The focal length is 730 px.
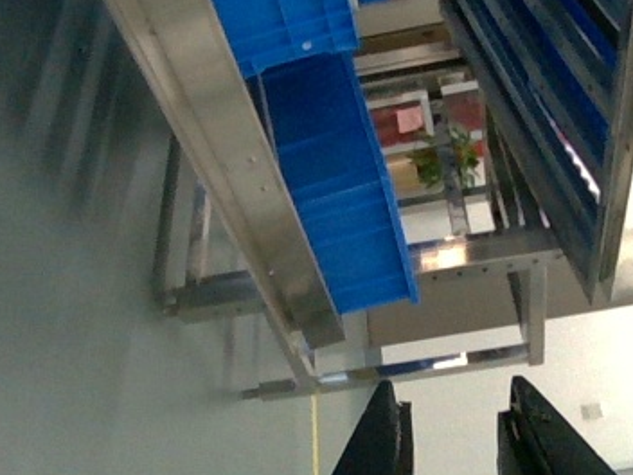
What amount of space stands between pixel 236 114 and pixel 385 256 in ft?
1.342

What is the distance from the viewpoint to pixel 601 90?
3.539ft

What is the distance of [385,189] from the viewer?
3.531 ft

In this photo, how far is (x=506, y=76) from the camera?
1.607 m

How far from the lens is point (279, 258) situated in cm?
108.6

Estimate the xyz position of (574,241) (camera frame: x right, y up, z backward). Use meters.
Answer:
(0.479, -0.007, -1.312)

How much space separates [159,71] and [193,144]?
111 mm

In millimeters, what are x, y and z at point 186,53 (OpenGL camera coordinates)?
(-139, 201, -804)

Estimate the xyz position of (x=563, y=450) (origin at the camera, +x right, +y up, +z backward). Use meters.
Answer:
(0.028, -0.024, -0.079)

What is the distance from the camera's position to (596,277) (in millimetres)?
1215

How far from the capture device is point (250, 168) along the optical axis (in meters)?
0.948

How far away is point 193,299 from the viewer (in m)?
1.514

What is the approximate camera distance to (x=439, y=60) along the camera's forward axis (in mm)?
1801

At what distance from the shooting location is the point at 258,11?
0.856 m

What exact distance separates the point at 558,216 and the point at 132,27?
91.3 centimetres

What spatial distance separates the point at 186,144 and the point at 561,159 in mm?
835
